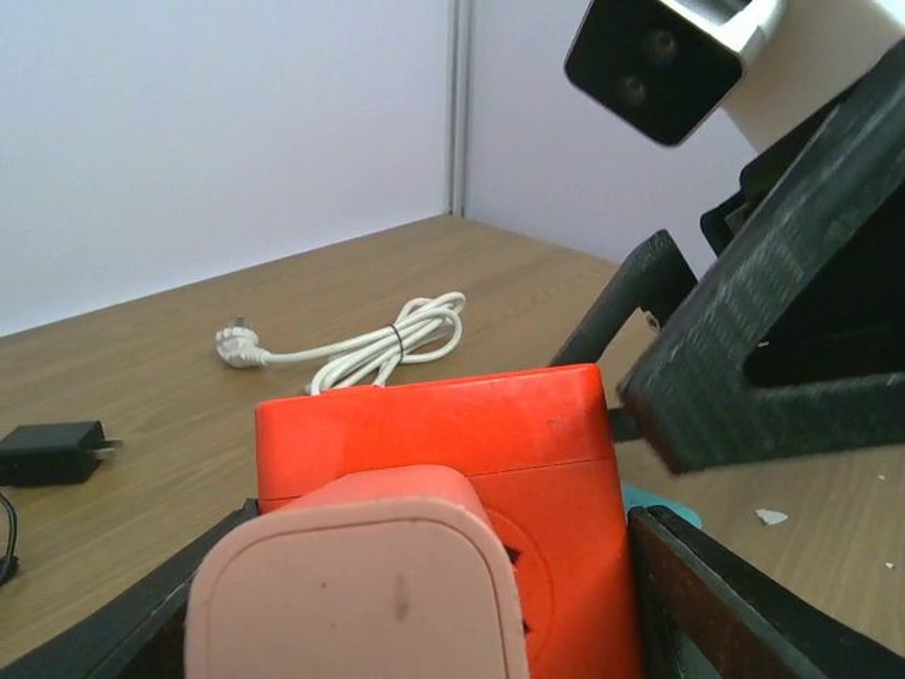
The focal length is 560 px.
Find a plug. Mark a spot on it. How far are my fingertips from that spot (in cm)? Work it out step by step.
Where the fingertips would meet: at (454, 544), depth ≈ 9.5 cm
Plug: at (38, 453), depth ≈ 32.6 cm
Forward = object depth − fingertip depth = 32.6 − 9.5 = 23.1 cm
Right of the fingertips ≈ -24.5 cm
Down from the fingertips ≈ 3.0 cm
Total distance = √(forward² + right² + down²) = √(23.1² + (-24.5)² + 3.0²) = 33.8 cm
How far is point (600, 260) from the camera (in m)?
0.720
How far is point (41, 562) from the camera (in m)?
0.291
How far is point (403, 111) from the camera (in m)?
0.788
